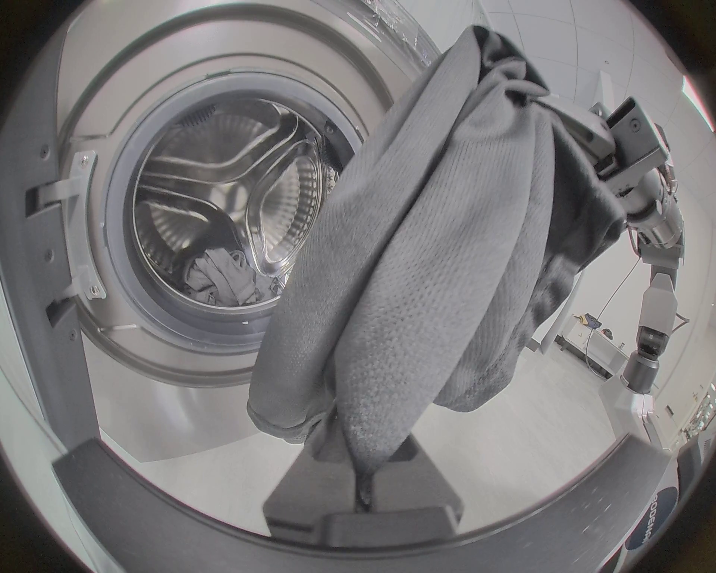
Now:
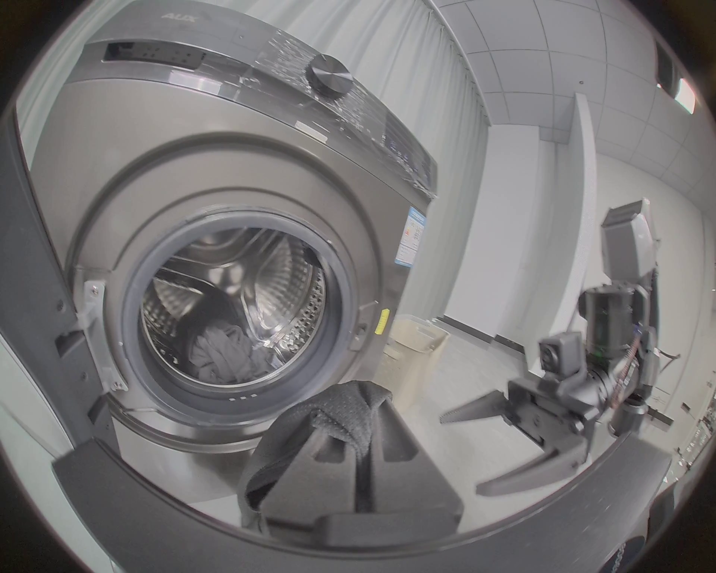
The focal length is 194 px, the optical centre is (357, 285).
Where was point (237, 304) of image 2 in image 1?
[240, 233]
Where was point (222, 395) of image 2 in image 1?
[220, 318]
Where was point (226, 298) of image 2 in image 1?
[230, 223]
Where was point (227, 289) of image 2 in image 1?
[231, 214]
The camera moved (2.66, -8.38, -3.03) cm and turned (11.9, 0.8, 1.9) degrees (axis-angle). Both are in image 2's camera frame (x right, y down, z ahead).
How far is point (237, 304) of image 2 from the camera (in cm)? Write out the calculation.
Same point in image 1: (240, 233)
Lens distortion: too large to triangulate
Estimated depth ≈ 45.6 cm
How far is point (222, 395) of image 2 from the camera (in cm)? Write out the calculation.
Same point in image 1: (220, 318)
Lens distortion: too large to triangulate
Estimated depth ≈ 26.3 cm
